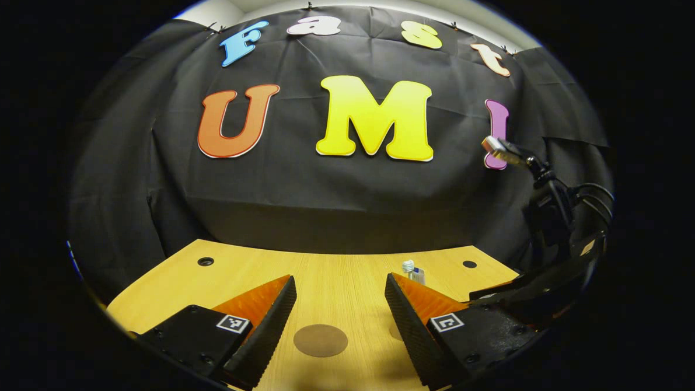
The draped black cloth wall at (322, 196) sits 48.2 centimeters from the camera.
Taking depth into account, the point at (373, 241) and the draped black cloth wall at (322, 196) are 20.2 centimeters apart.
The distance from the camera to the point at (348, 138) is 48.4 centimeters.
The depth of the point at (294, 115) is 47.6 centimeters.
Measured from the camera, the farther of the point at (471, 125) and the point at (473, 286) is the point at (471, 125).
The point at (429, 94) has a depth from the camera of 46.3 centimeters.
